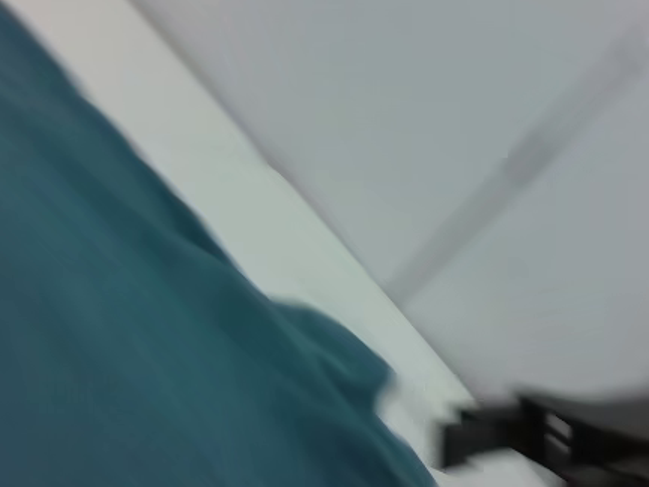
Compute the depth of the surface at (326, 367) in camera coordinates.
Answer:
23.2 inches
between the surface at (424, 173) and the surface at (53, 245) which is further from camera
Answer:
The surface at (424, 173)
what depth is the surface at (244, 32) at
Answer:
36.2 inches
